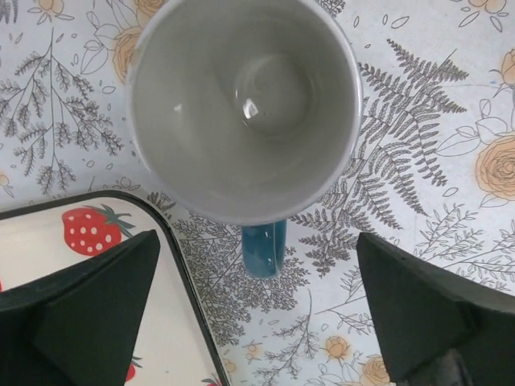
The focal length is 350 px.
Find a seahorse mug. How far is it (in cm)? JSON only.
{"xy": [286, 120], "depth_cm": 19.5}
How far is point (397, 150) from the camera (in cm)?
21.3
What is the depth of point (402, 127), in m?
0.208
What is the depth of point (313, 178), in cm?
12.9
